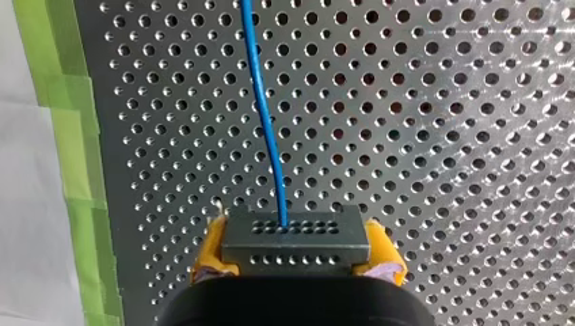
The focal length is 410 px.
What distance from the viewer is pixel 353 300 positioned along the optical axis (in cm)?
7.8

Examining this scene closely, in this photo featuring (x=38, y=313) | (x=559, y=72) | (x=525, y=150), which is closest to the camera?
(x=559, y=72)

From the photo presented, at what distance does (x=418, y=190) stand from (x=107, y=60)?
257 millimetres

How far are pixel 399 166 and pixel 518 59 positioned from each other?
0.340 ft

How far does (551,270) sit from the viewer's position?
0.318 meters

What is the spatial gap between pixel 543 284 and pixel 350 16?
10.09 inches

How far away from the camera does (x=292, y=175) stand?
1.061ft

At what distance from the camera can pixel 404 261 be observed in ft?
1.101

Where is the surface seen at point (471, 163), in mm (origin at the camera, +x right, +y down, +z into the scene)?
(132, -8, 297)

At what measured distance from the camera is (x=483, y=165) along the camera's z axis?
29.8 cm

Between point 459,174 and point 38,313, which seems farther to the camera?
point 38,313

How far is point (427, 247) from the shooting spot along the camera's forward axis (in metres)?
0.329

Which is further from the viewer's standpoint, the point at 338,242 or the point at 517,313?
the point at 517,313

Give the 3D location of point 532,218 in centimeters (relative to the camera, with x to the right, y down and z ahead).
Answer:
(18.1, 3.2, 30.6)

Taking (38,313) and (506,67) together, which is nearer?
(506,67)

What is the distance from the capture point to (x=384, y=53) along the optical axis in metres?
0.279

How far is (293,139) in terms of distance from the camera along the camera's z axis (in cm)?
31.2

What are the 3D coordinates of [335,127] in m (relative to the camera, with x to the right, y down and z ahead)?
(0.034, -0.035, 0.303)

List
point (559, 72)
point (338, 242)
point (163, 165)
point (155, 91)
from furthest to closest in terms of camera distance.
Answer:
point (163, 165)
point (155, 91)
point (559, 72)
point (338, 242)

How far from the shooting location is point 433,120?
0.951 feet

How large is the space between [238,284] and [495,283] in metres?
0.311

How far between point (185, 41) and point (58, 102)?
12.2 cm

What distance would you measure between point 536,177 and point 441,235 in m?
0.079
